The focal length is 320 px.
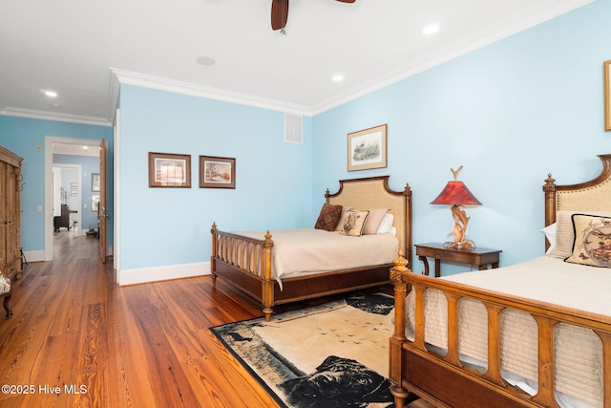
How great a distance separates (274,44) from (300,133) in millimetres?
2262

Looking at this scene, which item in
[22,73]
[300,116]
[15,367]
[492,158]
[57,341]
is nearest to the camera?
[15,367]

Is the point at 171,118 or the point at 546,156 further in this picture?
the point at 171,118

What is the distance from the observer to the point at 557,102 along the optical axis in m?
2.65

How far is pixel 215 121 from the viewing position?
15.5ft

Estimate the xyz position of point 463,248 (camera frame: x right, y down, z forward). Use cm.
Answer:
(149, 42, 300)

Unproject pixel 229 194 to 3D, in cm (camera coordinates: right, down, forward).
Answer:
(-117, -15, 491)

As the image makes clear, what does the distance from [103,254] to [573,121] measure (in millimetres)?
6500

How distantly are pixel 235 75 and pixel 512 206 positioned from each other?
3.52 meters

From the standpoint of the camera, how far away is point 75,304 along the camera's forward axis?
333cm

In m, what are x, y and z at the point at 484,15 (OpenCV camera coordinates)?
(1.60, -1.68, 2.83)

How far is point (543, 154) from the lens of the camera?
2732mm

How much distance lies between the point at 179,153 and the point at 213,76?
1.15m

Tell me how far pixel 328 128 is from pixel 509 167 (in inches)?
114

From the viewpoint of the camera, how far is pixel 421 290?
5.18ft

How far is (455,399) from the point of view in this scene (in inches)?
54.7

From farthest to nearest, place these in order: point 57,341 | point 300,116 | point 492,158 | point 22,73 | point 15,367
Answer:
point 300,116, point 22,73, point 492,158, point 57,341, point 15,367

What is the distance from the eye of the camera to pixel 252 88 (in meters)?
4.63

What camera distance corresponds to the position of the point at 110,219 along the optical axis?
6254 mm

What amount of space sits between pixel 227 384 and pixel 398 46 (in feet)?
11.3

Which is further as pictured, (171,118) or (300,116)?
(300,116)

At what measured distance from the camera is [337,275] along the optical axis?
10.8 feet

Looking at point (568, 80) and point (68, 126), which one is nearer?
point (568, 80)
